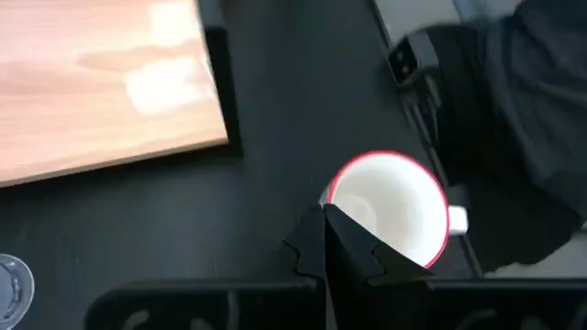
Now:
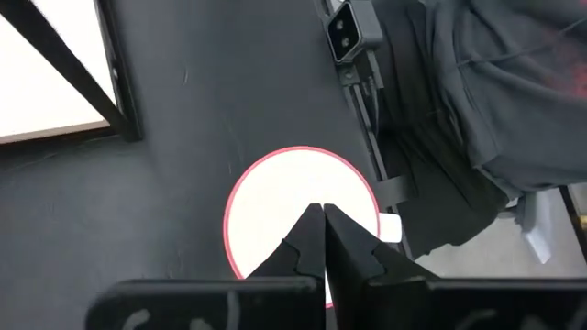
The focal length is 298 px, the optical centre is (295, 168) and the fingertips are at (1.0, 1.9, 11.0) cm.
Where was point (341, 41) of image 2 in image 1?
[401, 69]
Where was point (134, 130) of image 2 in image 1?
[238, 149]
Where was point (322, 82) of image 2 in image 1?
[384, 105]
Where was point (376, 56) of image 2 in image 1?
[434, 80]
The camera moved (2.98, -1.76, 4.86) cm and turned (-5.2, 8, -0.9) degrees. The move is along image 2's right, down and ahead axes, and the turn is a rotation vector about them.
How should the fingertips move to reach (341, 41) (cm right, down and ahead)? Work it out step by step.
Same point in image 1: (401, 69)
Lens distortion: small
With the camera's turn undone = (401, 69) rotated by (5.2, -8, 0.9) degrees = (361, 44)
Disparity in x = 361 - 341 = 20 px
Pixels from centre = 361 - 295 = 66 px
Depth = (focal length * move right - pixels from centre * move ahead) / disparity = (298 * 2.98 - 66 * 4.86) / 20 = (888.04 - 320.76) / 20 = 567.28 / 20 = 28.4 cm
Right of the camera = (x - centre x) * depth / focal length = (341 - 295) * 28.4 / 298 = 4.4 cm
Down from the camera = (y - centre y) * depth / focal length = (41 - 168) * 28.4 / 298 = -12.1 cm
Offset = (right, down, depth) - fingertips = (4.4, -12.1, 28.4) - (1.0, 1.9, 11.0) = (3.4, -14.0, 17.4) cm
If I closed now, would that point be between the fingertips? no
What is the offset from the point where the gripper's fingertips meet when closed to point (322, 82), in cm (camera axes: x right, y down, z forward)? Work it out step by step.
Same point in image 1: (384, 105)
Lens distortion: small
With the camera's turn undone = (384, 105) rotated by (5.2, -8, 0.9) degrees = (343, 80)
Disparity in x = 343 - 322 = 21 px
Pixels from centre = 343 - 295 = 48 px
Depth = (focal length * move right - pixels from centre * move ahead) / disparity = (298 * 2.98 - 48 * 4.86) / 21 = (888.04 - 233.28) / 21 = 654.76 / 21 = 31.2 cm
Right of the camera = (x - centre x) * depth / focal length = (322 - 295) * 31.2 / 298 = 2.8 cm
Down from the camera = (y - centre y) * depth / focal length = (82 - 168) * 31.2 / 298 = -9.0 cm
Offset = (right, down, depth) - fingertips = (2.8, -9.0, 31.2) - (1.0, 1.9, 11.0) = (1.8, -10.9, 20.2) cm
If I closed now, would that point be between the fingertips? no
